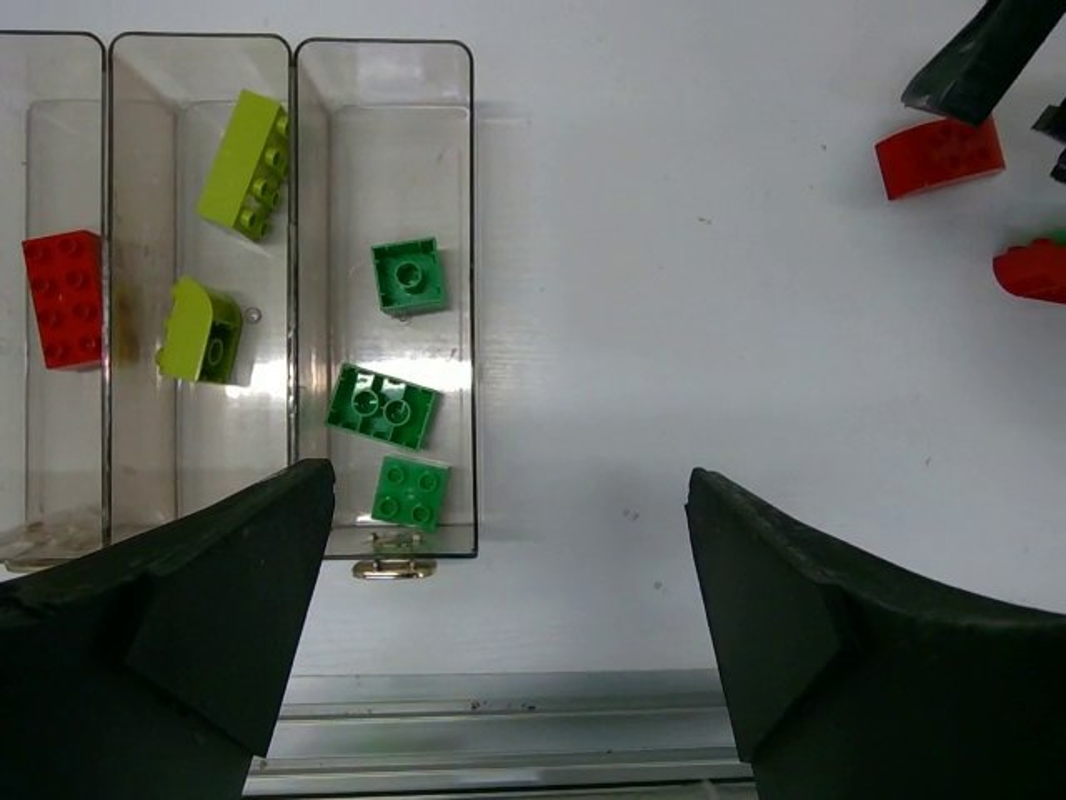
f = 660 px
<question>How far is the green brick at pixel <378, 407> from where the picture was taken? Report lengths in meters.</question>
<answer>I'd say 0.316 meters.</answer>
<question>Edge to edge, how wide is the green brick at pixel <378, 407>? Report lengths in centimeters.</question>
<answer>It's about 3.1 centimeters across.</answer>
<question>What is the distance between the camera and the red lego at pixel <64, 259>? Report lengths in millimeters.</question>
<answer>I'd say 312 millimeters.</answer>
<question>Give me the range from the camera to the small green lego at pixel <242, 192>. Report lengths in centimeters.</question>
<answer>Approximately 30.4 centimeters.</answer>
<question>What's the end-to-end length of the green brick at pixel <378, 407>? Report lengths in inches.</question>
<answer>I'd put the green brick at pixel <378, 407> at 1.9 inches.</answer>
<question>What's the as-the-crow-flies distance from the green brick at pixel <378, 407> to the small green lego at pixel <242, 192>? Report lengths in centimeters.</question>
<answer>They're about 11.8 centimeters apart.</answer>
